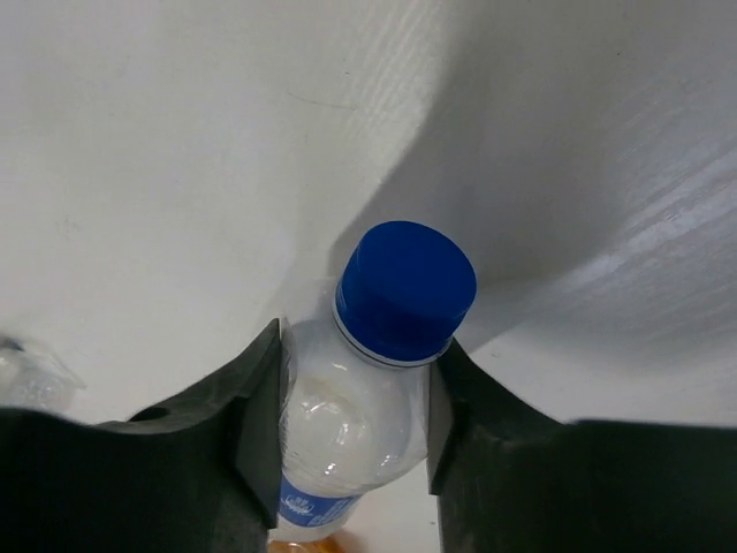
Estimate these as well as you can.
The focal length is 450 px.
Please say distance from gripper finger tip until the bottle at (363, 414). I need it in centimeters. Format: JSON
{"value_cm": 3.5}
